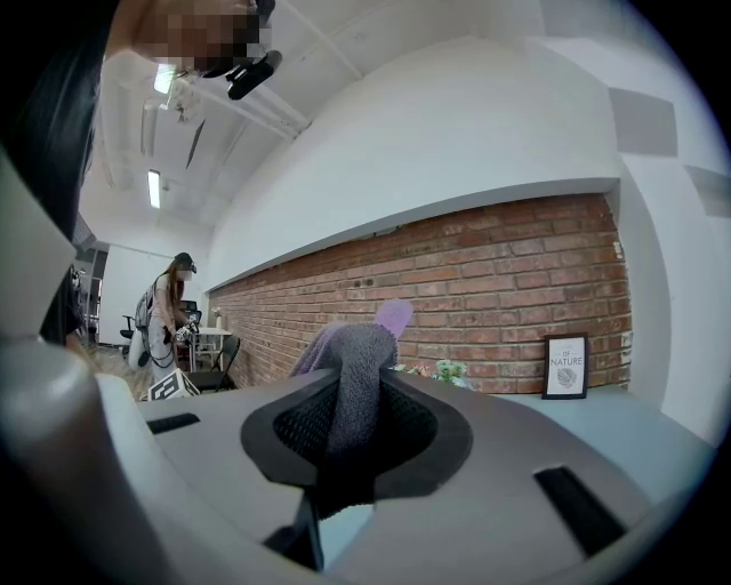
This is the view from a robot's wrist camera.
Measured from the camera, the brick wall at (481, 286) is 539 millimeters away.
The distance from the camera to pixel (504, 383) is 437 millimeters.
In this photo, of pixel (463, 253) and pixel (282, 262), the more distant one is pixel (282, 262).
